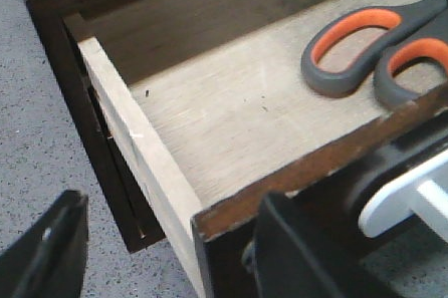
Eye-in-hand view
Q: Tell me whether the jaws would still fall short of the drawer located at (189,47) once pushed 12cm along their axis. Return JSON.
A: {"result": true}
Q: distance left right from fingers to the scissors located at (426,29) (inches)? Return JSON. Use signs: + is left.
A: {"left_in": -5.6}
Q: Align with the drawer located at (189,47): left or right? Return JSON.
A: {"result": "right"}
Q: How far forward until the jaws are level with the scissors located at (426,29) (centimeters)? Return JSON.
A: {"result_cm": 16.8}
